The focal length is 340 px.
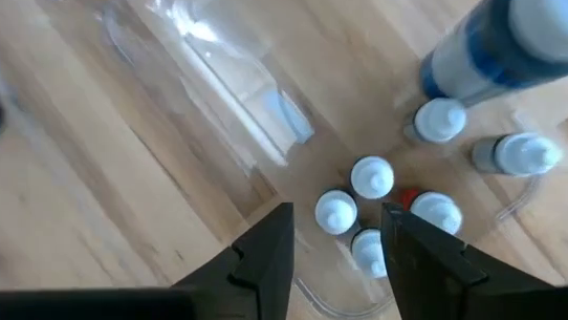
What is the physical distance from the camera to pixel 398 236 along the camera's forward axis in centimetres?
8.6

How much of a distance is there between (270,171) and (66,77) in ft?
0.421

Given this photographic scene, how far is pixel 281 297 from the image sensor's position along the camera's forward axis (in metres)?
0.082

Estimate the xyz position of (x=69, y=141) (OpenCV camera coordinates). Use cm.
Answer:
(-12.1, -1.1, 20.0)

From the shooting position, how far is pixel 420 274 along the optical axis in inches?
2.91

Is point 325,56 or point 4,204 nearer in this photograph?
point 325,56

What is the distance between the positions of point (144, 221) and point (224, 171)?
54 millimetres

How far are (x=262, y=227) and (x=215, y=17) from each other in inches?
5.59

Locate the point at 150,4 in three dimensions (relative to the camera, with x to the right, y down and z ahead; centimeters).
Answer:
(-7.4, -8.6, 19.2)

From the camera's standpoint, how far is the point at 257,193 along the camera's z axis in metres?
0.186

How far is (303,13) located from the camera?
18.0 cm

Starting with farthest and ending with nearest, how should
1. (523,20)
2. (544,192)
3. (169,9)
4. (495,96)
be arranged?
1. (169,9)
2. (544,192)
3. (495,96)
4. (523,20)

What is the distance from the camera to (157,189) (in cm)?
19.4

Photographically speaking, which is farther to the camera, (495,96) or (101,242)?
(101,242)

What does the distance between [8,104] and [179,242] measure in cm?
12.7

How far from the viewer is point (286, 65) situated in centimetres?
18.2

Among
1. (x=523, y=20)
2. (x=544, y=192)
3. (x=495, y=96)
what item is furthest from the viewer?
(x=544, y=192)

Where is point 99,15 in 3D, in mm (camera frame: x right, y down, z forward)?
(-103, -81, 196)

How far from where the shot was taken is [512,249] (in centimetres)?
16.9

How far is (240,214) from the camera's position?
0.616ft

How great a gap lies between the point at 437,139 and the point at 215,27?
0.425 ft

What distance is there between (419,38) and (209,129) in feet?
0.402
